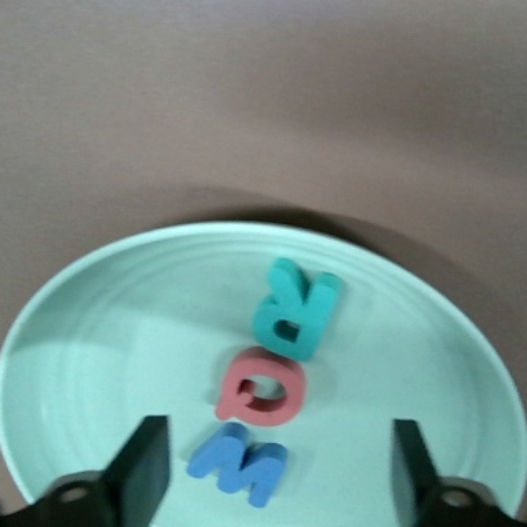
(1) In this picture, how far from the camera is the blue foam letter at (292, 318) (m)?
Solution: 0.190 m.
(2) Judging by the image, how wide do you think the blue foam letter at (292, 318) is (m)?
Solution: 0.024 m.
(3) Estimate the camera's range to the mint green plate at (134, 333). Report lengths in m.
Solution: 0.207 m.
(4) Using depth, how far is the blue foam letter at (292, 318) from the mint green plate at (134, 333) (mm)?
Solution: 65 mm.
